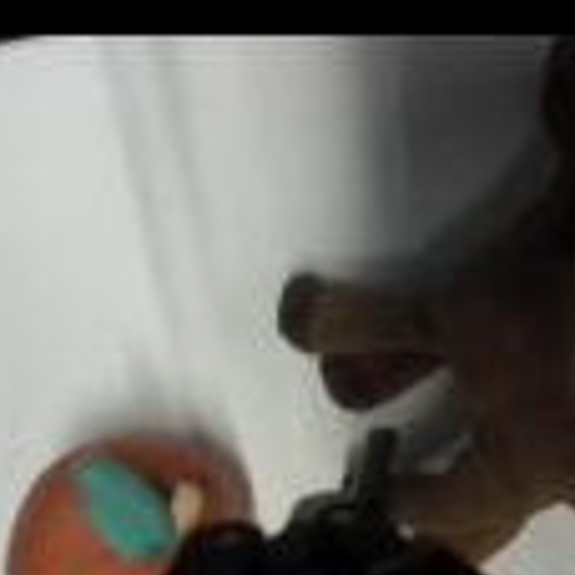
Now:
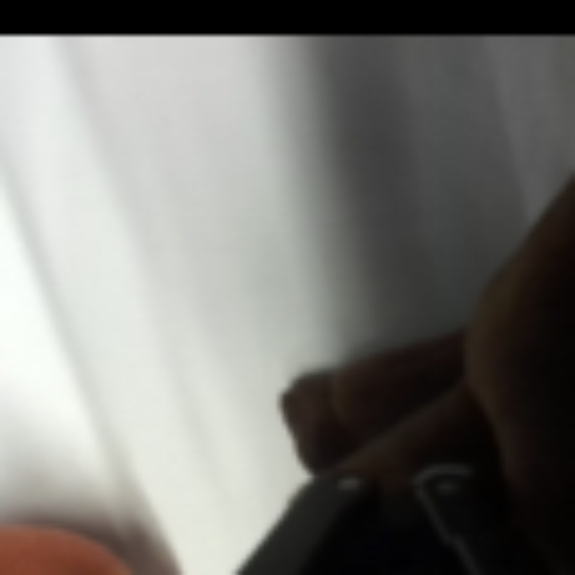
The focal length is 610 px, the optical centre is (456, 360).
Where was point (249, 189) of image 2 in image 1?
[329, 224]
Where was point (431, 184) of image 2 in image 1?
[450, 231]
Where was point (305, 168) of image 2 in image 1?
[367, 214]
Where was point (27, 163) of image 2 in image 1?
[180, 194]
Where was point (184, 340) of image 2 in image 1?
[272, 320]
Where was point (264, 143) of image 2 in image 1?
[342, 195]
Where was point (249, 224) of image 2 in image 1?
[326, 247]
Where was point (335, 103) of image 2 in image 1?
[392, 174]
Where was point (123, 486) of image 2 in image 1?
[218, 418]
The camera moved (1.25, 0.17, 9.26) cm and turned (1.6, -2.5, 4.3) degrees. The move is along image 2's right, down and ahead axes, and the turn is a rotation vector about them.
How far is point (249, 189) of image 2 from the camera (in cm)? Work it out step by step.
Match in image 1: (329, 224)
Lens distortion: small
Without the rotation = (329, 224) rotated by (-1.6, 2.5, -4.3) degrees = (348, 252)
Parallax in x = 348 − 249 = 99 px
Pixels from centre = 348 − 456 = -108 px
Depth = (focal length × move right − pixels from centre × move ahead) / parallax = (610 × 1.25 − (-108) × 9.26) / 99 = (762.5 − (-1000.08)) / 99 = 1762.58 / 99 = 17.8 cm
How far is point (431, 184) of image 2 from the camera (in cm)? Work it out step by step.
Match in image 1: (450, 231)
Lens distortion: small
Without the rotation = (450, 231) rotated by (-1.6, 2.5, -4.3) degrees = (468, 248)
Parallax in y = 248 − 184 = 64 px
Pixels from centre = 248 − 360 = -112 px
Depth = (focal length × move down − pixels from centre × move ahead) / parallax = (610 × 0.17 − (-112) × 9.26) / 64 = (103.7 − (-1037.12)) / 64 = 1140.82 / 64 = 17.8 cm
